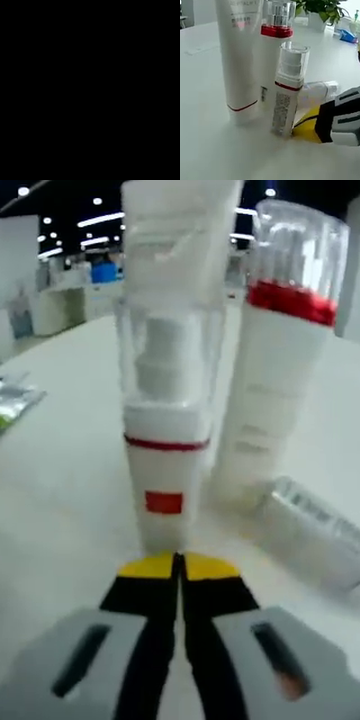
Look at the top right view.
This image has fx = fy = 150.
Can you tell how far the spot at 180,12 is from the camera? 237.9 cm
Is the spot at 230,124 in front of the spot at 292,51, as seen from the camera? no
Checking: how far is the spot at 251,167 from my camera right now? 15.8 cm
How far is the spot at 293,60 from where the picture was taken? 14.7 cm
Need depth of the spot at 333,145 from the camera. 19.4 cm
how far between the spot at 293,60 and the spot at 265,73 6.7 cm
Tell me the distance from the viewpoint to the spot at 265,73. 20.7 cm
